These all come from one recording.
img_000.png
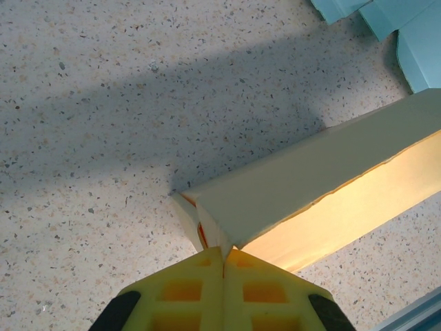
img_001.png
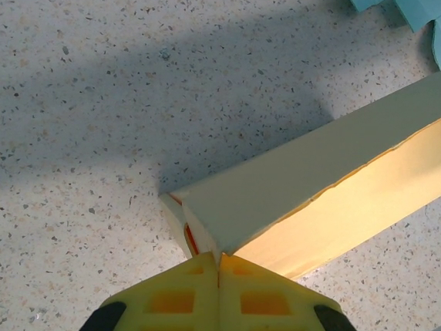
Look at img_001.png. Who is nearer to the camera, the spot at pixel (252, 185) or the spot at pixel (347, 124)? spot at pixel (252, 185)
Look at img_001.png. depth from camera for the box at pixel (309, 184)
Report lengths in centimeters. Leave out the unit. 10.1
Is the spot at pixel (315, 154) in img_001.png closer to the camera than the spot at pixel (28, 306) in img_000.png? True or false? true
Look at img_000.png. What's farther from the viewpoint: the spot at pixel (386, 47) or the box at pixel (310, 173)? spot at pixel (386, 47)
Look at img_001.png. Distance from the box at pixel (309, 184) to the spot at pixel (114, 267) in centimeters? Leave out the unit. 15.1
